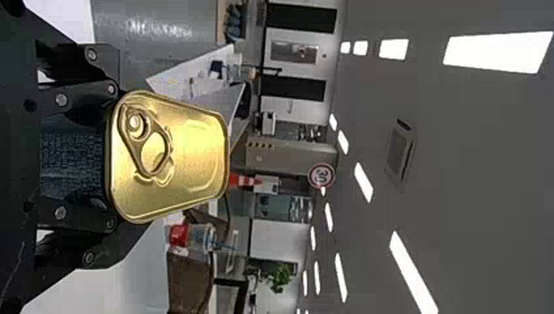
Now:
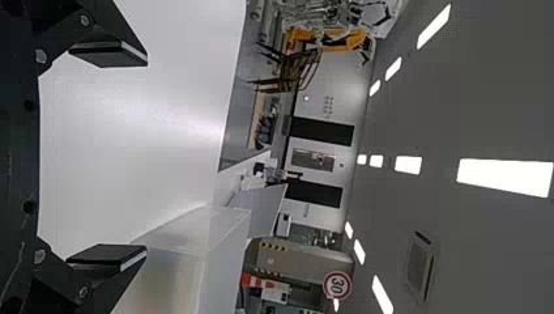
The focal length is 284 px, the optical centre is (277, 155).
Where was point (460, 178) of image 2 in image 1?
[447, 60]
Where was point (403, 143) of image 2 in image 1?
[387, 25]
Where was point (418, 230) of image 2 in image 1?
[399, 118]
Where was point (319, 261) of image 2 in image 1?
[305, 154]
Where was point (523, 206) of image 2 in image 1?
[509, 84]
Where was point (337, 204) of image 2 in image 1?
[321, 98]
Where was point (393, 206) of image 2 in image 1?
[377, 95]
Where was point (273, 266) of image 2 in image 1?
[262, 162]
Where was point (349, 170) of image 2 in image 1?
[332, 61]
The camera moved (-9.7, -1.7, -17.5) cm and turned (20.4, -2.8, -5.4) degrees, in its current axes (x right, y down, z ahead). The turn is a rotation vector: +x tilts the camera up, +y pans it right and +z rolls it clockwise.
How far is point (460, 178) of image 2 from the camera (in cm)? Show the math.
Match in image 1: (447, 60)
Lens distortion: small
Corrected for the turn = (447, 60) rotated by (-20.4, 2.8, 5.4) degrees = (462, 180)
Shift in x = 462 - 460 = 2 px, too small to triangulate
Depth ~ 320.6 cm
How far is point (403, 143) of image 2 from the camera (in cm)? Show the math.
Match in image 1: (387, 25)
Lens distortion: small
Corrected for the turn = (387, 25) rotated by (-20.4, 2.8, 5.4) degrees = (400, 143)
Shift in x = 400 - 403 = -3 px, too small to triangulate
Depth ~ 572.5 cm
